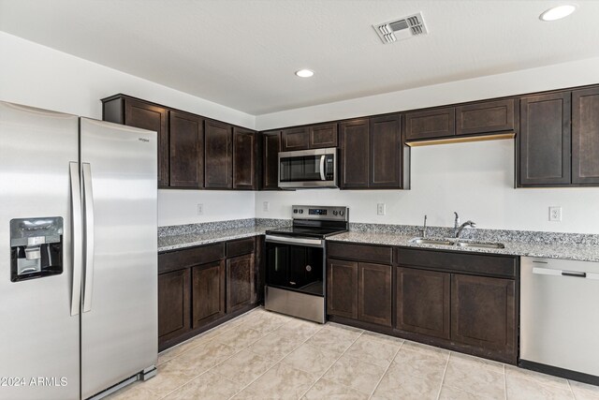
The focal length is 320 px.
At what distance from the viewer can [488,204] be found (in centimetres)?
306

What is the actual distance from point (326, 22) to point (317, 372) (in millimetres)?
2535

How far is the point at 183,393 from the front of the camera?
85.7 inches

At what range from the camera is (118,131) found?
215 centimetres

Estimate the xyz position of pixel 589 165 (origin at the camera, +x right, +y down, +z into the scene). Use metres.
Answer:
(2.27, -0.27, 2.47)

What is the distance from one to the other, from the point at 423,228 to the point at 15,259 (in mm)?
3305

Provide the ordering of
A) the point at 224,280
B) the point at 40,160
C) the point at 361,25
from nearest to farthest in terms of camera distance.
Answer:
1. the point at 40,160
2. the point at 361,25
3. the point at 224,280

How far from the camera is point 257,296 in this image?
3787 mm

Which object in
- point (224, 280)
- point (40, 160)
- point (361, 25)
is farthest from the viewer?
point (224, 280)

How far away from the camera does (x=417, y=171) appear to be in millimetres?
3416

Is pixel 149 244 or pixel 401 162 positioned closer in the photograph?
pixel 149 244

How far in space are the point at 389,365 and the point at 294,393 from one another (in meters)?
0.84

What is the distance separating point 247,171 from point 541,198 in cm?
306

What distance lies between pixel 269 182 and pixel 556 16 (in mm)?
3045

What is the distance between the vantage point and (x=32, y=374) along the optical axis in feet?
5.73

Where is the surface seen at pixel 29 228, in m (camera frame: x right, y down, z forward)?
(-1.48, 0.15, 1.74)

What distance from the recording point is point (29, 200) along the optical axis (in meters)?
1.73

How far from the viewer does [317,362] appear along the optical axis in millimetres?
2584

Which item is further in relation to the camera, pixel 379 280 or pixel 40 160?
pixel 379 280

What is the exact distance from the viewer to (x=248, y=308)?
369 cm

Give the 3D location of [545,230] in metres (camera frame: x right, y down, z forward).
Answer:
(2.20, 0.28, 2.83)

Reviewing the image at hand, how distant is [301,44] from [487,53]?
4.95 feet
